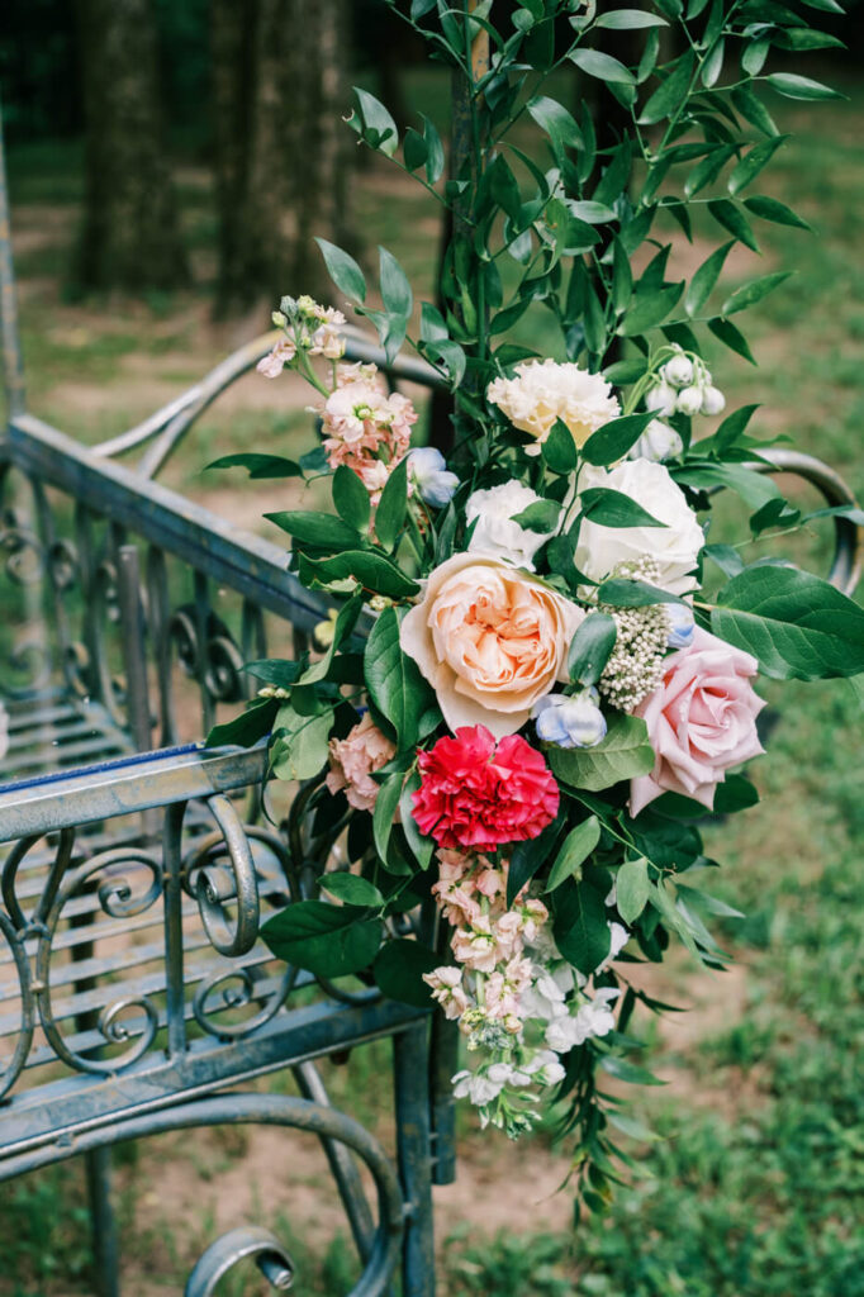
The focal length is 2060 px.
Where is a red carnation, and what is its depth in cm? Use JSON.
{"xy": [484, 792], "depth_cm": 90.5}
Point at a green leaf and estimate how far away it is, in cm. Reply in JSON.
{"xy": [394, 680], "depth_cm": 93.1}
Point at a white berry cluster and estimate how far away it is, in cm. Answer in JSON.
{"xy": [636, 644], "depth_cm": 92.7}
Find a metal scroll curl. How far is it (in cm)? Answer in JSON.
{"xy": [115, 904], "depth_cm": 103.3}
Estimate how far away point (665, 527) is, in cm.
91.3
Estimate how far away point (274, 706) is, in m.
0.982
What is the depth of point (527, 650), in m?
0.914
